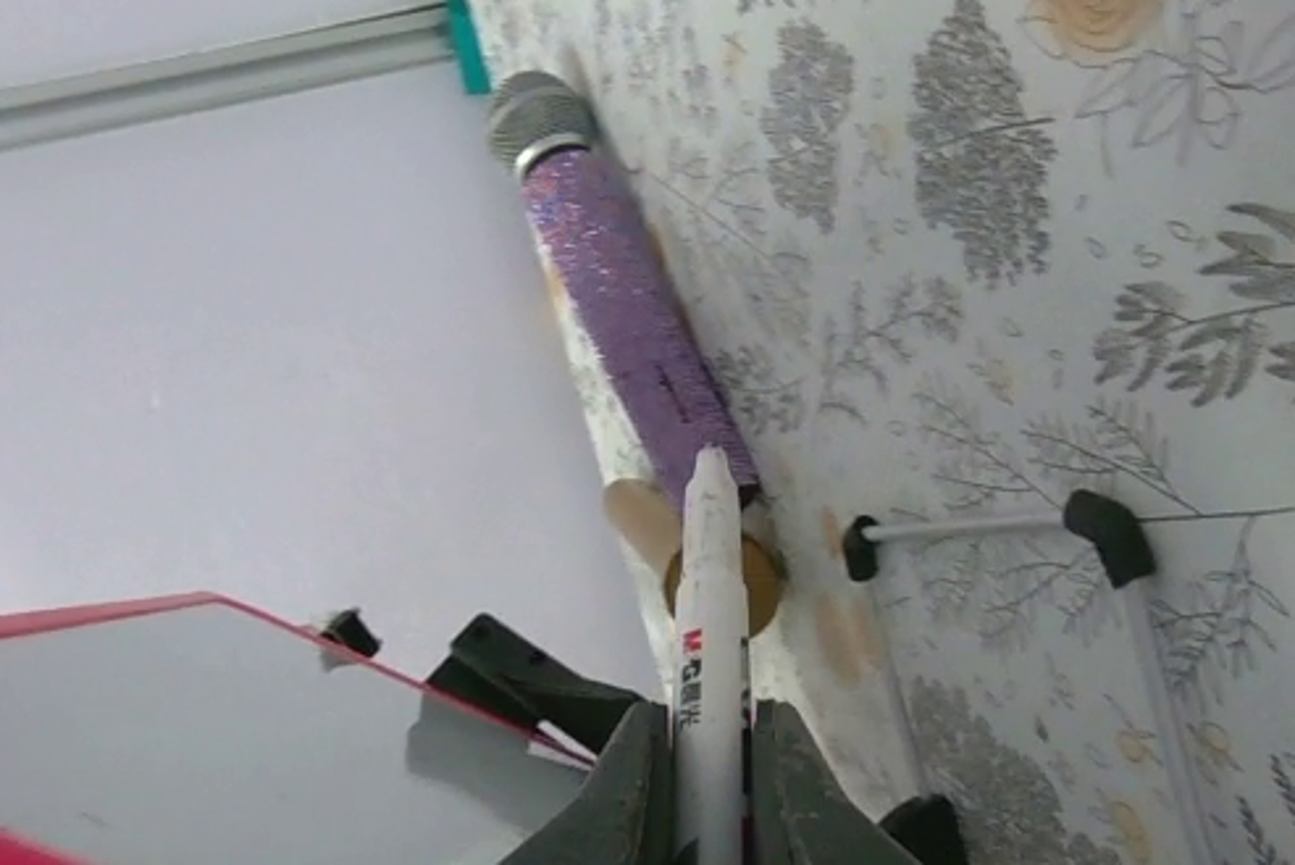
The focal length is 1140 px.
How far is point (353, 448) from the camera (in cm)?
83.1
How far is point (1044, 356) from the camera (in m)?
0.260
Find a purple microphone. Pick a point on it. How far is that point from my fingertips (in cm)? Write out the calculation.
Where the fingertips would meet: pixel (716, 713), depth: about 14.9 cm
Purple microphone: pixel (592, 230), depth: about 50.4 cm
Ahead = object depth - fingertip depth = 50.4 - 14.9 = 35.5 cm
Right of the fingertips: about -5.7 cm
Down from the fingertips: about -17.0 cm
Distance = sqrt(ahead^2 + right^2 + down^2) = sqrt(35.5^2 + (-5.7)^2 + (-17.0)^2) = 39.8 cm
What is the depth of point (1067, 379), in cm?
25.5
